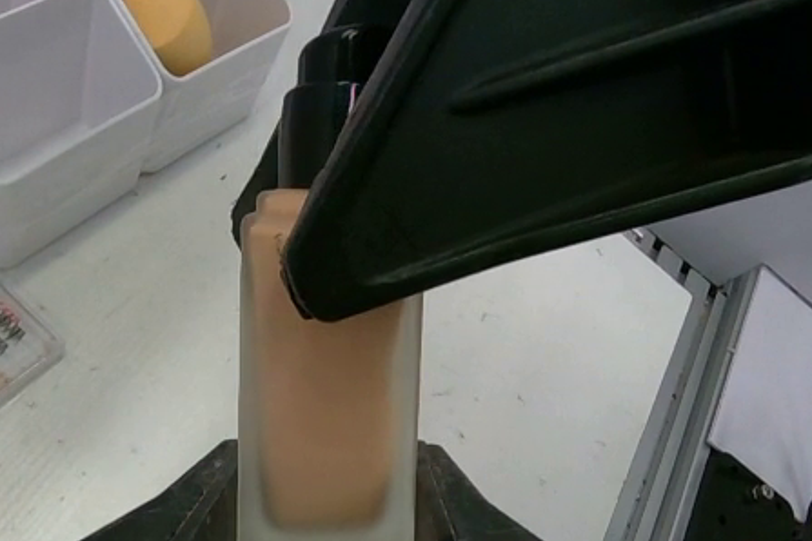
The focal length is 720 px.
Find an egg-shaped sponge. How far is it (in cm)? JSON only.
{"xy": [175, 24], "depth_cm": 31.8}
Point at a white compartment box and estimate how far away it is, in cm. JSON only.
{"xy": [26, 137], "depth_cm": 34.5}
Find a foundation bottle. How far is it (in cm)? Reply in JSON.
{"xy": [329, 391], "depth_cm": 12.2}
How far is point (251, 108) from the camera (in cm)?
41.5
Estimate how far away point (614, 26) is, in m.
0.099
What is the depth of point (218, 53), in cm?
41.3
